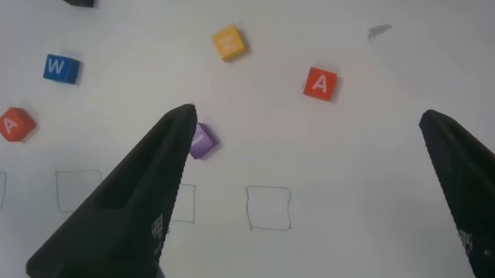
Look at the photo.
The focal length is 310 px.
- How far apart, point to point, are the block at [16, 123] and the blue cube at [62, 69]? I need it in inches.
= 3.3
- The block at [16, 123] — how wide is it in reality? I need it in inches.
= 1.4
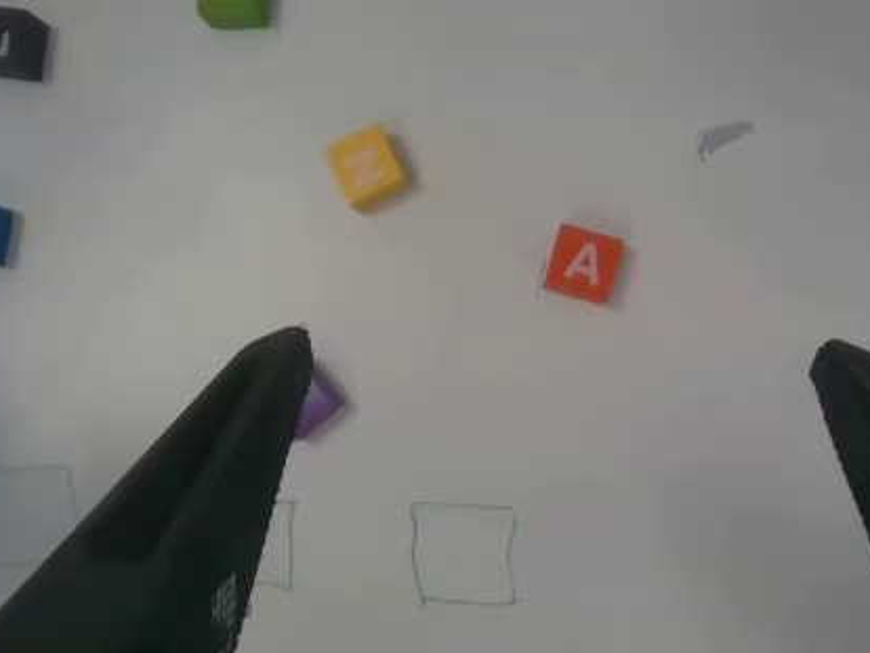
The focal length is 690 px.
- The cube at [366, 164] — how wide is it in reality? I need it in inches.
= 1.1
